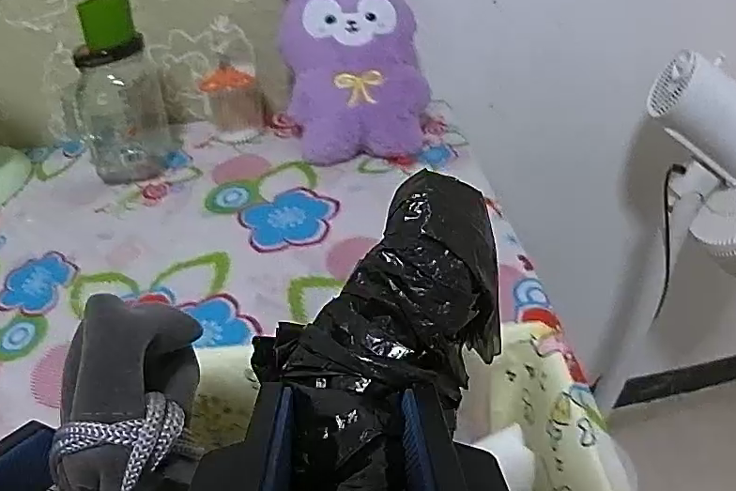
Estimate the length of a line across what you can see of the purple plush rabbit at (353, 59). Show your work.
Physical size ≈ 12.3 cm
Endpoints: (290, 68), (415, 52)
Size in the image = √((415 - 290)² + (68 - 52)²) = 126 px
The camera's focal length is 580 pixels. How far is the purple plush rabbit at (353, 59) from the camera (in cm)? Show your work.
Distance from the camera = focal length × physical size / size in the image = 580 × 12.3 / 126 = 56.6 cm
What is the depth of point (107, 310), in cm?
13.2
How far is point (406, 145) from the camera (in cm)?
54.3
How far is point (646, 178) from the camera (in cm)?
76.7
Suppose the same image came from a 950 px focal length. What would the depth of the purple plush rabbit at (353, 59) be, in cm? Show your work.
Distance from the camera = focal length × physical size / size in the image = 950 × 12.3 / 126 = 92.7 cm
